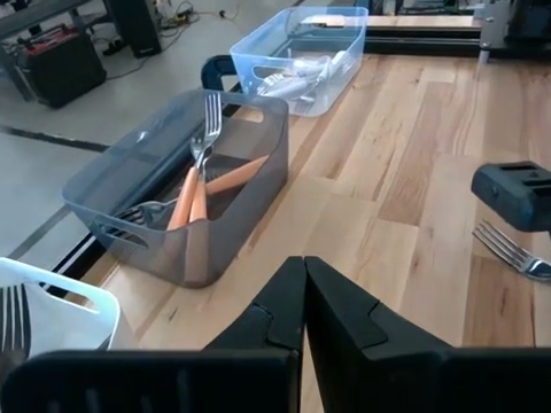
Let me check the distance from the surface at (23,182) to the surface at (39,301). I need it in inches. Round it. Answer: 85 inches.
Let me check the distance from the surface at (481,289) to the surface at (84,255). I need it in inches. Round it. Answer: 14 inches.
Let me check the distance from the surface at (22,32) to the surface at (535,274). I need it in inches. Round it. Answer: 141 inches.
